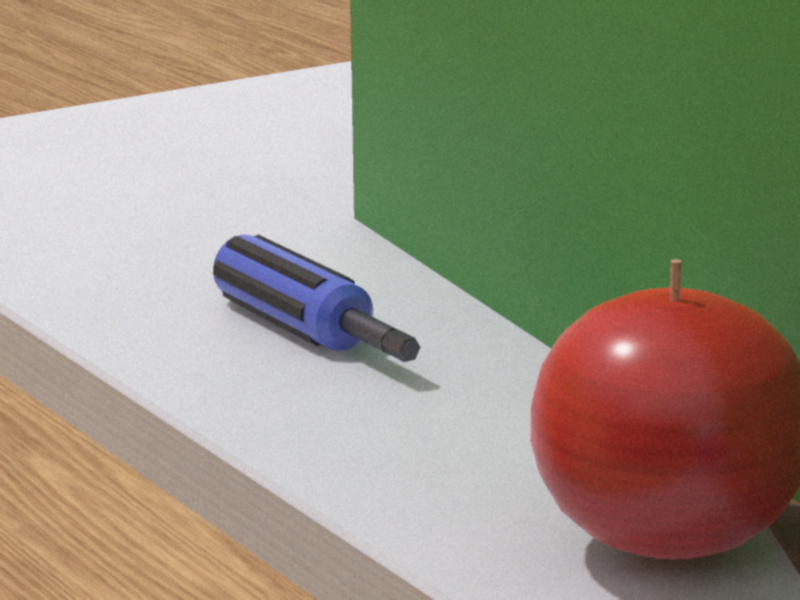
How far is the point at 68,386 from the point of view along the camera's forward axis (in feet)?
2.500

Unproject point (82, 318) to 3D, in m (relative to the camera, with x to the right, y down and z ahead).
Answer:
(-0.105, 0.006, 0.787)

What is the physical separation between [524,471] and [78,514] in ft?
6.530

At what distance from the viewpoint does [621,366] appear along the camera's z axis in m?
0.574

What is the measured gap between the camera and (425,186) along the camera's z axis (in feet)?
2.706

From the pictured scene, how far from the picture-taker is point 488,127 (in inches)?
30.42

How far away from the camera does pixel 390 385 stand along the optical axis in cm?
72.6

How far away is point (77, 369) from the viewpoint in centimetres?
75.3

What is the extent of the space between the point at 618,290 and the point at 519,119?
0.244ft

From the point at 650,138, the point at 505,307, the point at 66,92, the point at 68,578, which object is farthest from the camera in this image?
the point at 66,92

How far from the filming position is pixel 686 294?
595 mm

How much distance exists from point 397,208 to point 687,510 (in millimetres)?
299

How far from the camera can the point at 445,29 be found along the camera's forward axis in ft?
2.596

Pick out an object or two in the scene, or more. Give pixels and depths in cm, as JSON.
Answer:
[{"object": "screwdriver", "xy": [304, 297], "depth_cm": 75.0}]

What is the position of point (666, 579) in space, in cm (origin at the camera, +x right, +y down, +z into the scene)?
(6.7, 7.0, 59.8)

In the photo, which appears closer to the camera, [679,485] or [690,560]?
[679,485]

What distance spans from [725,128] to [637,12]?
0.053 meters

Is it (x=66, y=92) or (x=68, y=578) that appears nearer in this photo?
(x=68, y=578)
